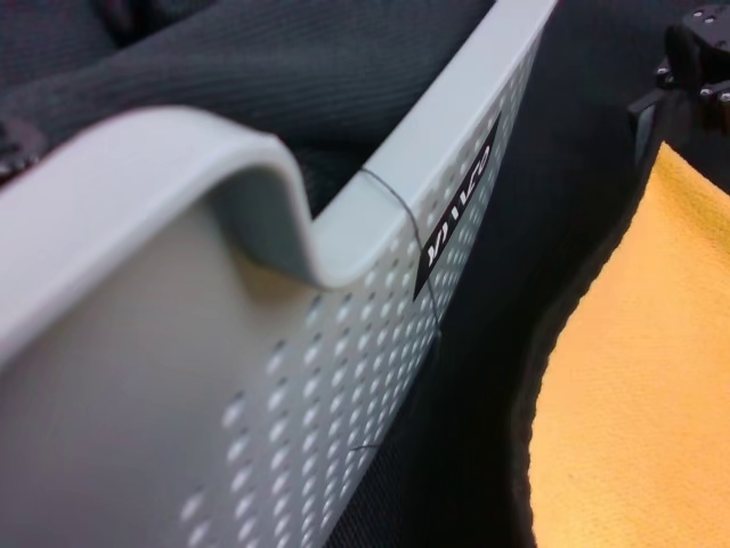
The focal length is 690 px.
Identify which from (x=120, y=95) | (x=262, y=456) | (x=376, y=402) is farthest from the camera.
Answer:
(x=376, y=402)

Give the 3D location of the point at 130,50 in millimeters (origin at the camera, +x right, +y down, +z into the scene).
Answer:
(-31, -31, 95)

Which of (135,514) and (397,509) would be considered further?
(397,509)

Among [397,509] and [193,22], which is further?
[397,509]

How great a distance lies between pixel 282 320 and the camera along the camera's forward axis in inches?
3.85

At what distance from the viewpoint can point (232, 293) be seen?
0.260ft

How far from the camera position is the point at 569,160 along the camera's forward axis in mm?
362

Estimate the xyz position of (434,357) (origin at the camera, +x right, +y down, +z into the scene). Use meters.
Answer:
(0.030, 0.032, 0.271)

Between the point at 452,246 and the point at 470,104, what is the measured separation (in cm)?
9.2

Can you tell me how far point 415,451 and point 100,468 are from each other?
0.191 m

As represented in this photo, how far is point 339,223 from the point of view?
0.315 feet

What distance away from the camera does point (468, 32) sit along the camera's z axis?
0.445 feet

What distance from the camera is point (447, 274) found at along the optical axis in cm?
22.3

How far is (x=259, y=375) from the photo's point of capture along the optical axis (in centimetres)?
9.9

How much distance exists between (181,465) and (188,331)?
0.023m

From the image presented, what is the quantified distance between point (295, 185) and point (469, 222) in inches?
6.61

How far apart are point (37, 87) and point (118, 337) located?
3.1 centimetres

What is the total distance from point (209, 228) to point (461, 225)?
0.146m

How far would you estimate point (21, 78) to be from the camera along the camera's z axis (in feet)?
0.345

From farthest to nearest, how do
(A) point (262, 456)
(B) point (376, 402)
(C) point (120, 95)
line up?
(B) point (376, 402) > (A) point (262, 456) > (C) point (120, 95)

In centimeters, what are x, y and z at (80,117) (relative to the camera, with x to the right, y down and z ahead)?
(-2.9, -1.7, 7.3)

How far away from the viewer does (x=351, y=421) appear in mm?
176
